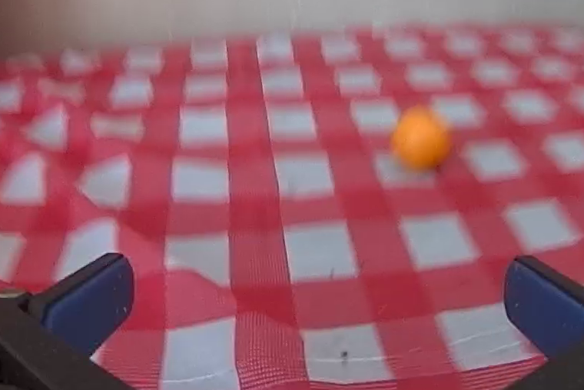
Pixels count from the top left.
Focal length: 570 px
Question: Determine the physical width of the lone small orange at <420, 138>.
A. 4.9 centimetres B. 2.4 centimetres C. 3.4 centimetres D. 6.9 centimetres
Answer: C. 3.4 centimetres

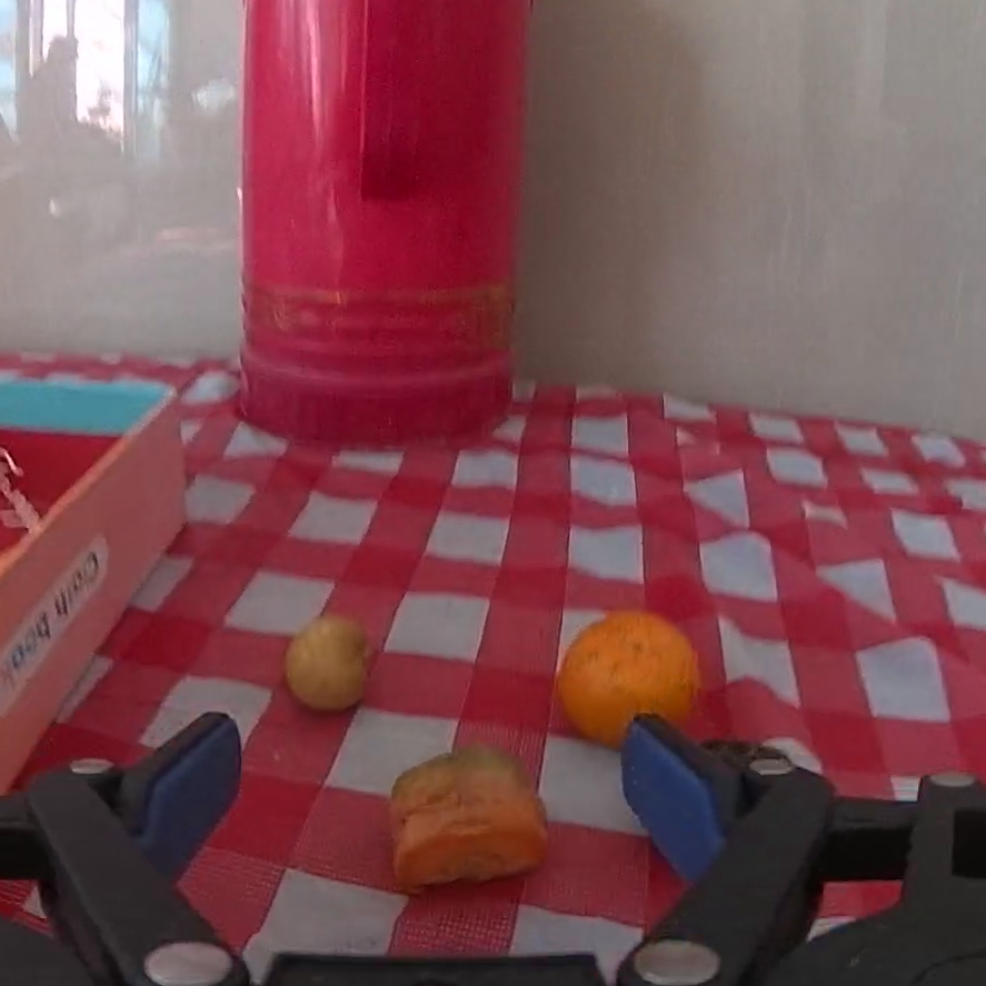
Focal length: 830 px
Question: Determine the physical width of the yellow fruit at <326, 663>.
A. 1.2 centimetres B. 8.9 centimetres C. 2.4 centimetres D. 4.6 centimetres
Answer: C. 2.4 centimetres

